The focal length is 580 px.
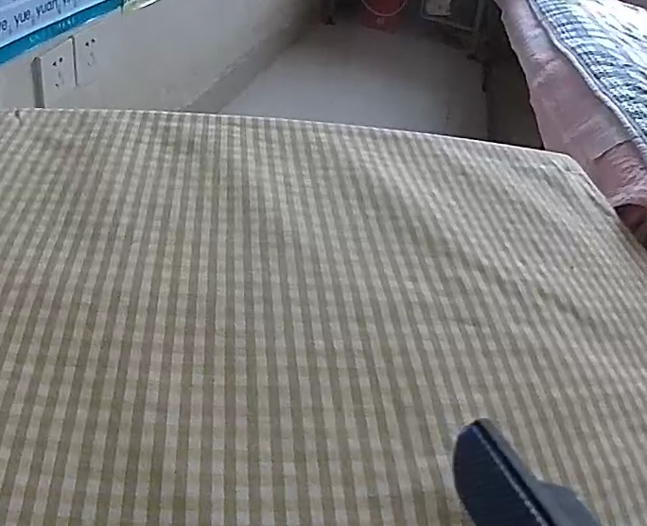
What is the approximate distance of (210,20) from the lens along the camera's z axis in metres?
1.263

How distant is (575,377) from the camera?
31.6 centimetres

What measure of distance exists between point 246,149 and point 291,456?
262 millimetres

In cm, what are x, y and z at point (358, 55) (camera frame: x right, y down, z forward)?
(14.7, -75.3, 203.6)

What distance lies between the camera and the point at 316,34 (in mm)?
2147

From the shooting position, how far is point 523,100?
1.463 meters

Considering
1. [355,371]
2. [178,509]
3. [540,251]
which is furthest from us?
[540,251]

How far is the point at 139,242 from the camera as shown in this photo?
33.3cm

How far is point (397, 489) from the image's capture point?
0.242 m

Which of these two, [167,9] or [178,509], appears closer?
[178,509]

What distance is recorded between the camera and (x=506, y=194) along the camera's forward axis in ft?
1.526

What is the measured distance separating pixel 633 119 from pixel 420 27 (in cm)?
196.7

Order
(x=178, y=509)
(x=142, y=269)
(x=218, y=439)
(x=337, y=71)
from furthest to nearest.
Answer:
(x=337, y=71), (x=142, y=269), (x=218, y=439), (x=178, y=509)

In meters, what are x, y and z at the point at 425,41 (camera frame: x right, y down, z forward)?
(0.460, -0.937, 2.346)

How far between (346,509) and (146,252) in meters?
0.187

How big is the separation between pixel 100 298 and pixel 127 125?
0.200 metres

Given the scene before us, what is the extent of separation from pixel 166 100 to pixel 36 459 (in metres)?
1.077

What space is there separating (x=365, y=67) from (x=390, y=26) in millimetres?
505

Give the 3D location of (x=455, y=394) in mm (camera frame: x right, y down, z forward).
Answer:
(69, 67, 291)

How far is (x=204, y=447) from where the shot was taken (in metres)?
0.239

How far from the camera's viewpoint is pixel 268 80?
1694 millimetres

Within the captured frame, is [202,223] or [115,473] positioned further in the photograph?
[202,223]

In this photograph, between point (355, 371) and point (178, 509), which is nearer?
point (178, 509)
